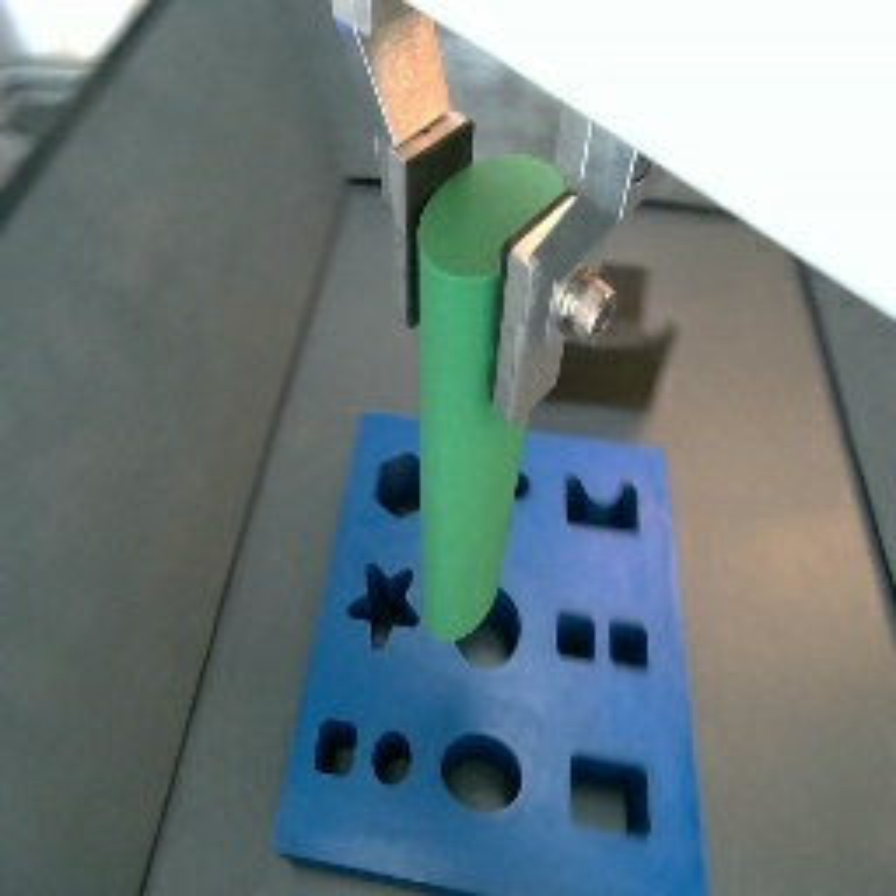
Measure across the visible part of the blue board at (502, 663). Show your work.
Actual span ≈ 22.5 cm
Opposite edges: (315, 642), (684, 684)
Span in pixels = √((684 − 315)² + (684 − 642)²) = 371 px
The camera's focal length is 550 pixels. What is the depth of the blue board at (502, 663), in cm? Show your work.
Distance from the camera = focal length × actual span ÷ span in pixels = 550 × 22.5 ÷ 371 = 33.4 cm
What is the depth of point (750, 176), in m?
0.067
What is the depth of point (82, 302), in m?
0.377
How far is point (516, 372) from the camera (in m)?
0.117
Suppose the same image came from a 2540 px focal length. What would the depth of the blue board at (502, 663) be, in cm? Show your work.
Distance from the camera = focal length × actual span ÷ span in pixels = 2540 × 22.5 ÷ 371 = 154.0 cm
